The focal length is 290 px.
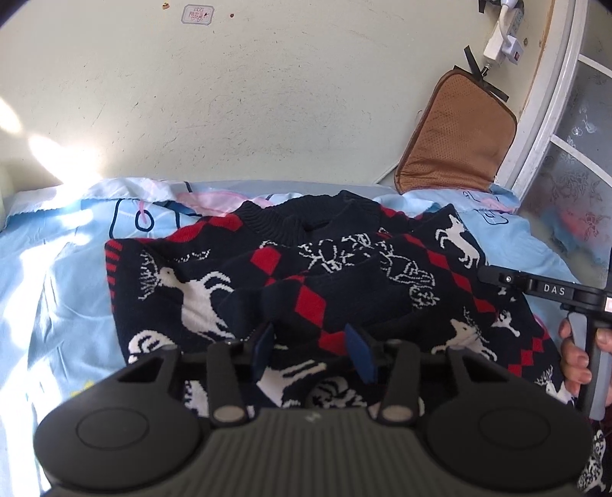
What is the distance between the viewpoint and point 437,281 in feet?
0.734

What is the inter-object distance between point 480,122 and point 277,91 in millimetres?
410

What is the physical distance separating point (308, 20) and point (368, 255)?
288 millimetres

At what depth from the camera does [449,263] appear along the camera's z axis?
0.243 metres

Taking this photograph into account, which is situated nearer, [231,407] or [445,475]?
[445,475]

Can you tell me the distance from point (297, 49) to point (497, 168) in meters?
0.593

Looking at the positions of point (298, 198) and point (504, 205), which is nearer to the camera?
point (298, 198)

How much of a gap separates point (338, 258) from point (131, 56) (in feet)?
1.000

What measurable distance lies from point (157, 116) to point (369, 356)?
0.326 meters

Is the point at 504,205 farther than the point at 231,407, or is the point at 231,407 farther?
the point at 504,205

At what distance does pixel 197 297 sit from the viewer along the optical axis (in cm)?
17.4

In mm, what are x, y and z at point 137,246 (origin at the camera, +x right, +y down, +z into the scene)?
(-119, -11, 168)

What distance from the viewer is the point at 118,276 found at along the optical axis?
0.490 ft

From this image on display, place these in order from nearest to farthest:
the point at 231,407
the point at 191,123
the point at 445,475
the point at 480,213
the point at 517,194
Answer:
the point at 445,475 < the point at 231,407 < the point at 191,123 < the point at 480,213 < the point at 517,194

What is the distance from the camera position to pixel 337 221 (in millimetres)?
281

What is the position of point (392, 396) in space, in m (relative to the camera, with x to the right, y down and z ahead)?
(0.020, 0.034, 0.066)

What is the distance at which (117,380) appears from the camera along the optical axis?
6.6 centimetres

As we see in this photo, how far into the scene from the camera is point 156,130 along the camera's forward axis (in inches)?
10.64

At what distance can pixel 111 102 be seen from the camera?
0.722 feet

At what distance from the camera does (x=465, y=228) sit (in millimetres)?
288

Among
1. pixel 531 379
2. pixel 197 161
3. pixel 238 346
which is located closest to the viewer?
pixel 238 346

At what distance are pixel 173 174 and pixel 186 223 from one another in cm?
13.2

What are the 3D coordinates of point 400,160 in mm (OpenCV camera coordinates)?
(153, -179, 457)
